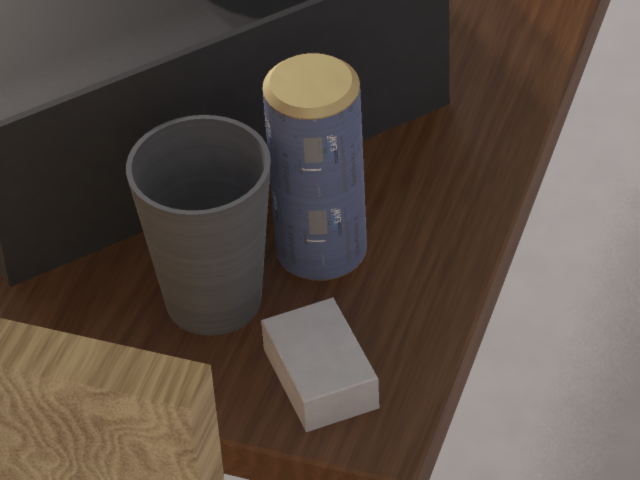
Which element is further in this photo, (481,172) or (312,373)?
(481,172)

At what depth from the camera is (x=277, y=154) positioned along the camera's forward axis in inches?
48.98

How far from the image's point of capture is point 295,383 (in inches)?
47.98

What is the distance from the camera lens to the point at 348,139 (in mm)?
1235

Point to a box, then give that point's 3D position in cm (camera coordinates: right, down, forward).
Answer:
[320, 364], at (0.0, 6.8, 122.7)

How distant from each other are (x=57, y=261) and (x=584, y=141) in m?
1.364

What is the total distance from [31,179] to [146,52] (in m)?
0.209

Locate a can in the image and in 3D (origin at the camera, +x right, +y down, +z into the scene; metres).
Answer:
(316, 165), at (-0.002, -0.041, 1.237)

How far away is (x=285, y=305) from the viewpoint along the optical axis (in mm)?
1295

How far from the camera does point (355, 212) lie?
1.278 meters

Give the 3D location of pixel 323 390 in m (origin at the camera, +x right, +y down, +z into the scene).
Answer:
(0.002, 0.081, 1.214)

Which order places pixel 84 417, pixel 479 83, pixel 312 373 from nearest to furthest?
pixel 84 417 < pixel 312 373 < pixel 479 83

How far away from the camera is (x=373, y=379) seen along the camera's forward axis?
47.98 inches

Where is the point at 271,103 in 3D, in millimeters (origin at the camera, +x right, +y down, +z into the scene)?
(-26, -74, 1222)

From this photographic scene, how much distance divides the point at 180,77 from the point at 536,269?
1.228 meters

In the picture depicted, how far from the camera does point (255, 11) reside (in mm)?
1478

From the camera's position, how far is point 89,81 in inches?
56.56

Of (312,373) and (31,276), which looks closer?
(312,373)
